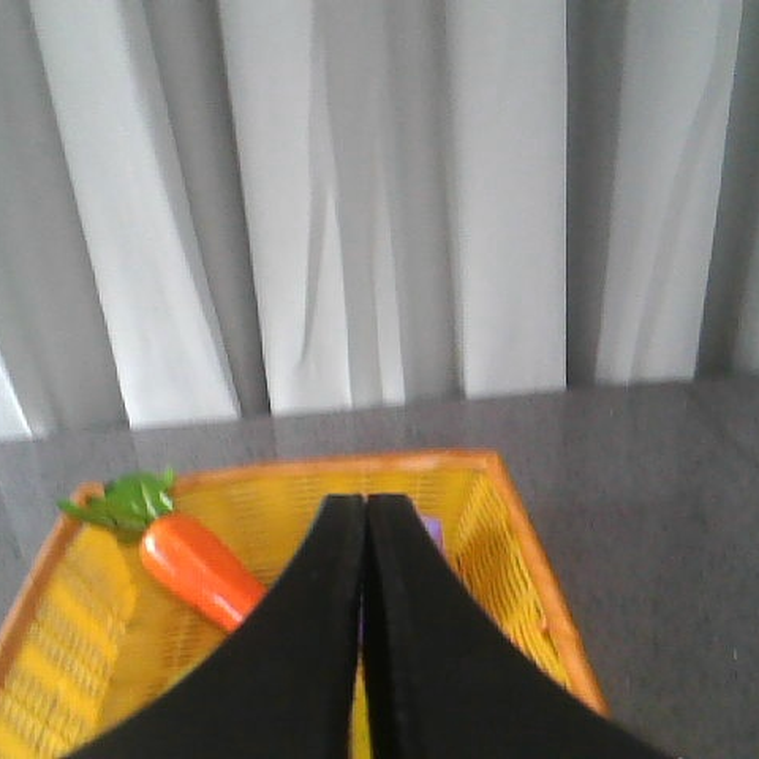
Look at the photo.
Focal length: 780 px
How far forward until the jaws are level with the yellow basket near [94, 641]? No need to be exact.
approx. 273 millimetres

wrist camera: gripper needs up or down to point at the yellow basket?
down

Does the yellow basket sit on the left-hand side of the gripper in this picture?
yes

